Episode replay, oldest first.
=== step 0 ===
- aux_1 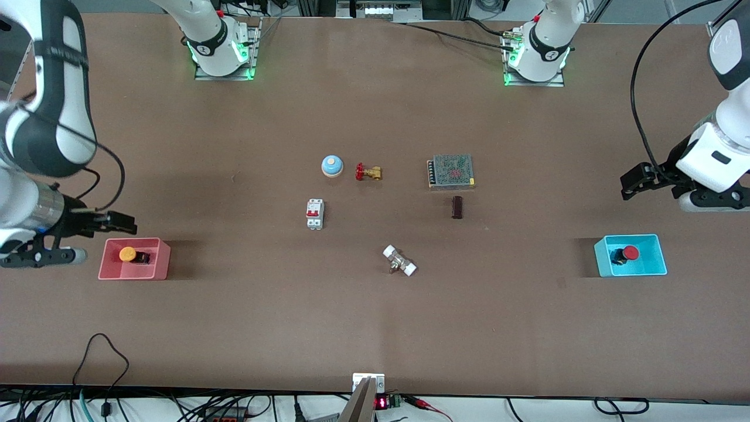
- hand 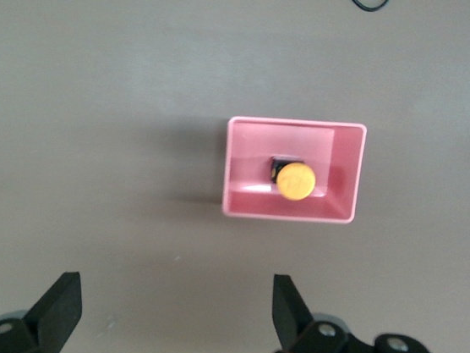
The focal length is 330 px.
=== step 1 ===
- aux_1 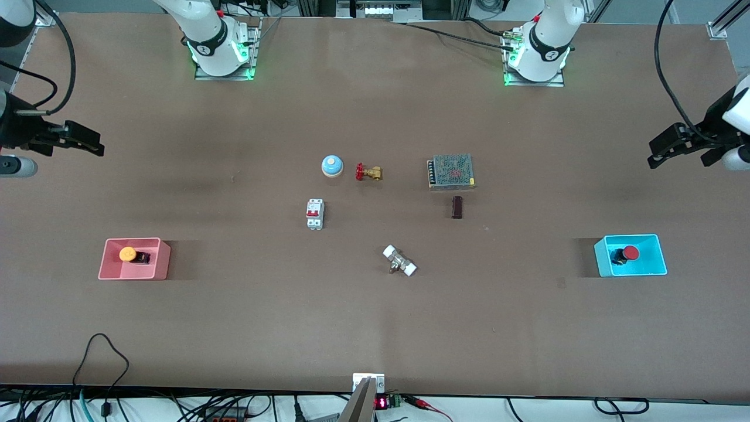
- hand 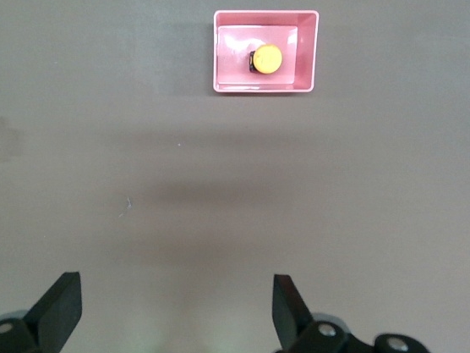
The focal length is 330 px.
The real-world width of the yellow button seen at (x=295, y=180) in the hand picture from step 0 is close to 40 mm.
